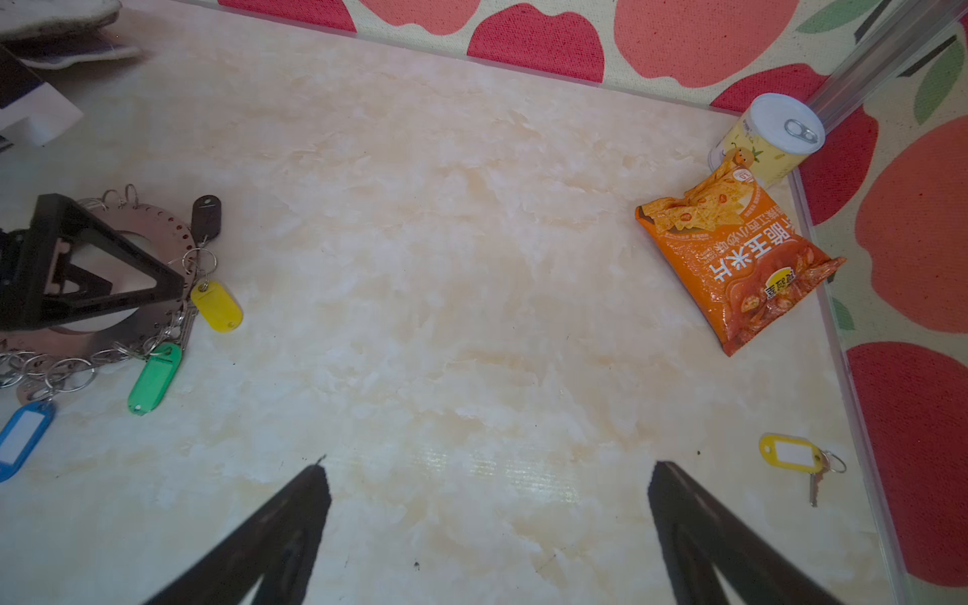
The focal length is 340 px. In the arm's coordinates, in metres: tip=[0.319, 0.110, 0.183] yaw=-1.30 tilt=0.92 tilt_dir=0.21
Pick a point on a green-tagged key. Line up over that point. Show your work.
Green-tagged key: pixel (163, 364)
Where the gripper would land: (468, 469)
Error right in the image ≈ -0.231 m
Error up in the image ≈ 0.068 m
Image right, in the arm's axes = (cos(yaw), sin(yaw)) = (cos(-1.30), sin(-1.30)) = (0.267, -0.964)
Image up, in the arm's axes = (-sin(yaw), cos(yaw)) = (0.964, 0.267)
Move = error right × image right + error up × image up = -0.231 × (0.267, -0.964) + 0.068 × (0.964, 0.267) = (0.004, 0.241) m
Goal = tip + move = (0.319, 0.110) + (0.004, 0.241) = (0.323, 0.351) m
Distance to move = √(0.004² + 0.241²) = 0.241 m
Already lined up (within 0.02 m)? 0.241 ≥ 0.02, so no
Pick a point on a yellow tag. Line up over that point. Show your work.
Yellow tag: pixel (788, 452)
Where the gripper would land: (468, 469)
Error right in the image ≈ 0.259 m
Error up in the image ≈ 0.010 m
Image right, in the arm's axes = (cos(yaw), sin(yaw)) = (cos(-1.30), sin(-1.30)) = (0.267, -0.964)
Image up, in the arm's axes = (-sin(yaw), cos(yaw)) = (0.964, 0.267)
Move = error right × image right + error up × image up = 0.259 × (0.267, -0.964) + 0.010 × (0.964, 0.267) = (0.079, -0.247) m
Goal = tip + move = (0.319, 0.110) + (0.079, -0.247) = (0.398, -0.137) m
Distance to move = √(0.079² + (-0.247)²) = 0.259 m
Already lined up (within 0.02 m)? 0.259 ≥ 0.02, so no
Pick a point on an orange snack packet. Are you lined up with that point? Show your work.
Orange snack packet: pixel (747, 267)
Where the gripper would land: (468, 469)
Error right in the image ≈ 0.241 m
Error up in the image ≈ 0.148 m
Image right, in the arm's axes = (cos(yaw), sin(yaw)) = (cos(-1.30), sin(-1.30)) = (0.267, -0.964)
Image up, in the arm's axes = (-sin(yaw), cos(yaw)) = (0.964, 0.267)
Move = error right × image right + error up × image up = 0.241 × (0.267, -0.964) + 0.148 × (0.964, 0.267) = (0.207, -0.193) m
Goal = tip + move = (0.319, 0.110) + (0.207, -0.193) = (0.526, -0.083) m
Distance to move = √(0.207² + (-0.193)²) = 0.283 m
Lined up (within 0.02 m)? 0.283 ≥ 0.02, so no
